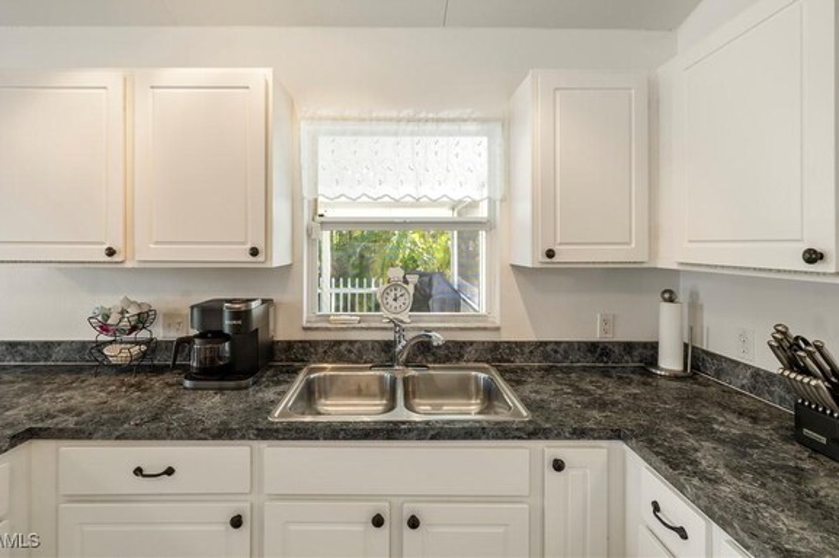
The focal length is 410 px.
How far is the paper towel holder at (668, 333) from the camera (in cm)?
176.5
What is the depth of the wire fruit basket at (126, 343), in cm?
180.7
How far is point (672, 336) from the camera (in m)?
1.774
